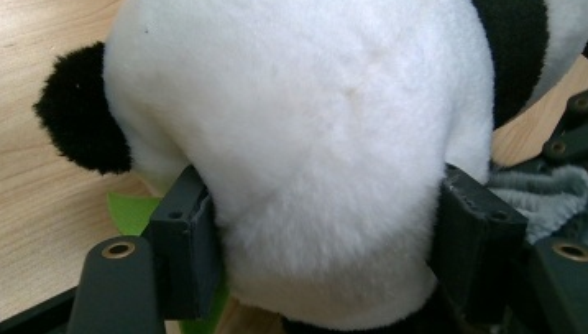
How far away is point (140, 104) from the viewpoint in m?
0.087

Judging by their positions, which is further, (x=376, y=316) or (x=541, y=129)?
(x=541, y=129)

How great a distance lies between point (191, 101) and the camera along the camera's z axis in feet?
0.259

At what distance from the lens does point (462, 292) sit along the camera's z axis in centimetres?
7.5

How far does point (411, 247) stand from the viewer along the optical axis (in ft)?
0.281

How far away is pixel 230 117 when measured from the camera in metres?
0.077

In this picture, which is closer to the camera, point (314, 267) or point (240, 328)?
point (314, 267)

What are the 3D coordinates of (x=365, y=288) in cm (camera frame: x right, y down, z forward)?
(1.7, 2.9, 8.5)

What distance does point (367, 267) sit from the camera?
0.270 feet

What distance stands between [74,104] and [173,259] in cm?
5.7

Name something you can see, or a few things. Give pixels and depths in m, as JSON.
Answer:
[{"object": "green leaf", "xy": [132, 218], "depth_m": 0.112}, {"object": "black ear", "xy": [79, 117], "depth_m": 0.098}]

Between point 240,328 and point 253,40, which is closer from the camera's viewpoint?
point 253,40

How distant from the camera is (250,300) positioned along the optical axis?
9.6 cm

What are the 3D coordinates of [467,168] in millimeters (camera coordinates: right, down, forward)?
(48, 1, 101)

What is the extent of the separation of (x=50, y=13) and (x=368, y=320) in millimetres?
205

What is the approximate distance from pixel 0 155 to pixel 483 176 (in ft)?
0.566

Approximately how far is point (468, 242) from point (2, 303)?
13.8cm

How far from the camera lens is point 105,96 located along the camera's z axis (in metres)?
0.097
